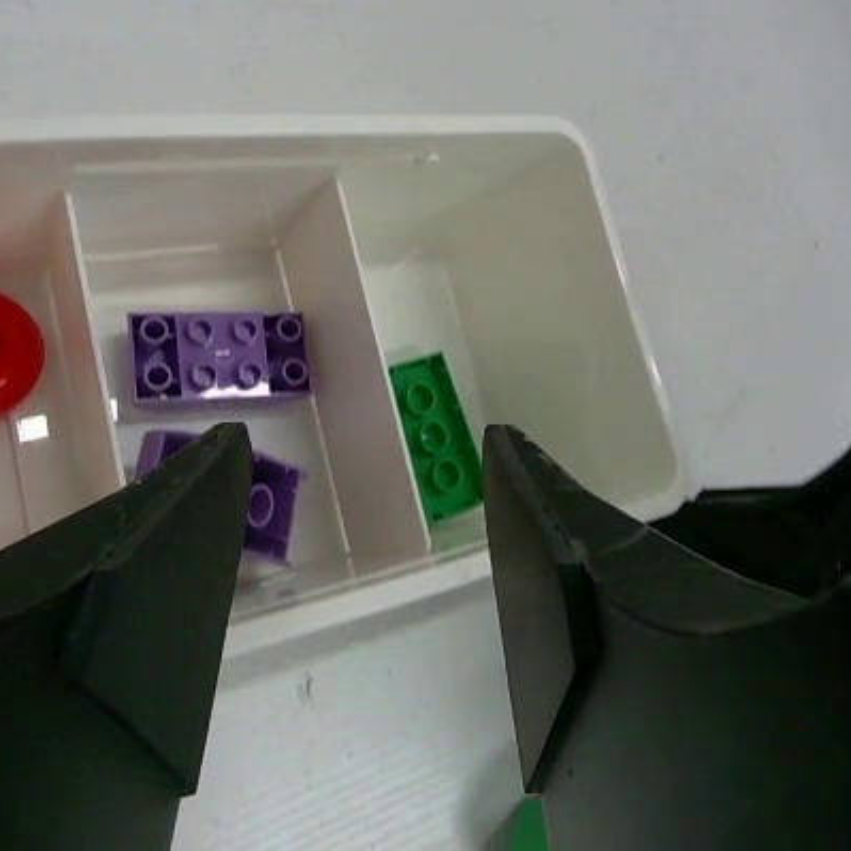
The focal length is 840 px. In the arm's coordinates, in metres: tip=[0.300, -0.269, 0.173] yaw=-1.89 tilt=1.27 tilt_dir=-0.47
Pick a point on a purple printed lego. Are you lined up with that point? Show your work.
Purple printed lego: at (214, 355)
Going straight down, the gripper lands at: (189, 541)
Offset right in the image ≈ -0.003 m
Offset up in the image ≈ 0.059 m
Image right, in the arm's axes = (cos(yaw), sin(yaw)) = (cos(-1.89), sin(-1.89)) = (-0.314, -0.949)
Image up, in the arm's axes = (-sin(yaw), cos(yaw)) = (0.949, -0.314)
Move = offset right * image right + offset up * image up = -0.003 * (-0.314, -0.949) + 0.059 * (0.949, -0.314) = (0.057, -0.016) m
Goal = tip + move = (0.300, -0.269) + (0.057, -0.016) = (0.357, -0.285) m
Length of the move = sqrt(0.057^2 + (-0.016)^2) = 0.059 m
Lined up (within 0.02 m)? 0.059 >= 0.02, so no
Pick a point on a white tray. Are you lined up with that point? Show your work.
White tray: at (455, 237)
Going straight down, the gripper lands at: (189, 541)
Offset right in the image ≈ 0.095 m
Offset up in the image ≈ 0.127 m
Image right, in the arm's axes = (cos(yaw), sin(yaw)) = (cos(-1.89), sin(-1.89)) = (-0.314, -0.949)
Image up, in the arm's axes = (-sin(yaw), cos(yaw)) = (0.949, -0.314)
Move = offset right * image right + offset up * image up = 0.095 * (-0.314, -0.949) + 0.127 * (0.949, -0.314) = (0.091, -0.130) m
Goal = tip + move = (0.300, -0.269) + (0.091, -0.130) = (0.391, -0.399) m
Length of the move = sqrt(0.091^2 + (-0.130)^2) = 0.159 m
Lined up (within 0.02 m)? 0.159 >= 0.02, so no
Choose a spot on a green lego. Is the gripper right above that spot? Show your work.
Green lego: at (444, 461)
Going straight down, the gripper lands at: (189, 541)
Offset right in the image ≈ 0.093 m
Offset up in the image ≈ 0.034 m
Image right, in the arm's axes = (cos(yaw), sin(yaw)) = (cos(-1.89), sin(-1.89)) = (-0.314, -0.949)
Image up, in the arm's axes = (-sin(yaw), cos(yaw)) = (0.949, -0.314)
Move = offset right * image right + offset up * image up = 0.093 * (-0.314, -0.949) + 0.034 * (0.949, -0.314) = (0.003, -0.099) m
Goal = tip + move = (0.300, -0.269) + (0.003, -0.099) = (0.303, -0.368) m
Length of the move = sqrt(0.003^2 + (-0.099)^2) = 0.099 m
Lined up (within 0.02 m)? 0.099 >= 0.02, so no
